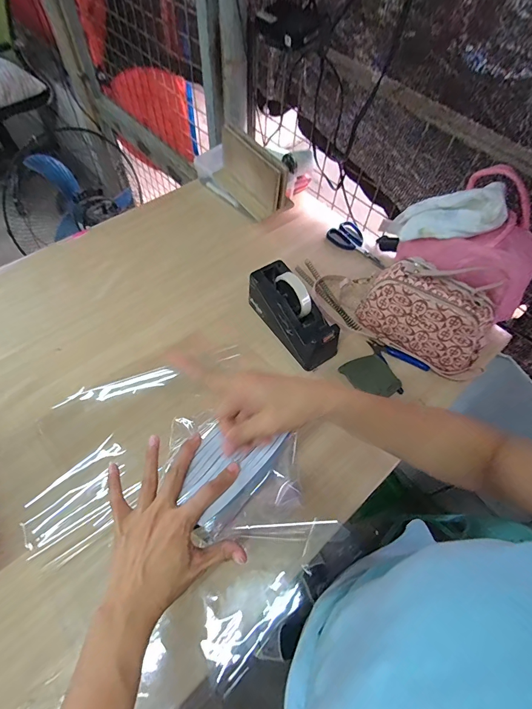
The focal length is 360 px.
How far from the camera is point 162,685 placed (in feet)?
1.488

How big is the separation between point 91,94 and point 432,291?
6.403 feet

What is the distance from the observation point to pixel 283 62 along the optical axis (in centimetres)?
87.4

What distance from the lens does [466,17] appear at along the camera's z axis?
1.861 feet

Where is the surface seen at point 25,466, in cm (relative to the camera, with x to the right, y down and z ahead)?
(-38.4, 17.8, 57.2)

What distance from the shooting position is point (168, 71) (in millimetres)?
1160

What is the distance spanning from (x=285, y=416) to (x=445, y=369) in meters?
0.492

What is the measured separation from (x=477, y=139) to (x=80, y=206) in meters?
1.027

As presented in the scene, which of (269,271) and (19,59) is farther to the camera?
(19,59)

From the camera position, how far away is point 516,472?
1.125 feet

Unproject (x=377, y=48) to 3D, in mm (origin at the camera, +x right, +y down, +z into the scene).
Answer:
(214, -585, 687)

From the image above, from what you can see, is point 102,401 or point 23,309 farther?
point 23,309

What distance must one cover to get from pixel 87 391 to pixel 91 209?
663mm

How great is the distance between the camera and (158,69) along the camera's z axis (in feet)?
3.913

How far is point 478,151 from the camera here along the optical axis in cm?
66.8

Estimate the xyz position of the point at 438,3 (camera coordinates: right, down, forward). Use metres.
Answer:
(0.276, -0.560, 0.573)

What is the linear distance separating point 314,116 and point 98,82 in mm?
1321

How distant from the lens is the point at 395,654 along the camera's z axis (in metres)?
0.207

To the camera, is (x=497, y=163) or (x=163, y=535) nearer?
(x=163, y=535)

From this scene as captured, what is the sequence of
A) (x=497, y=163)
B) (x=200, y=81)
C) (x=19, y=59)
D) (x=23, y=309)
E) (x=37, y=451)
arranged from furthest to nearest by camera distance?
(x=19, y=59)
(x=200, y=81)
(x=23, y=309)
(x=497, y=163)
(x=37, y=451)

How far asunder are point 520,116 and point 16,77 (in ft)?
8.382

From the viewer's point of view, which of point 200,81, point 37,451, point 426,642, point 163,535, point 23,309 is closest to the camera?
point 426,642

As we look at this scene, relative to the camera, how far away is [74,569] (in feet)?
1.675
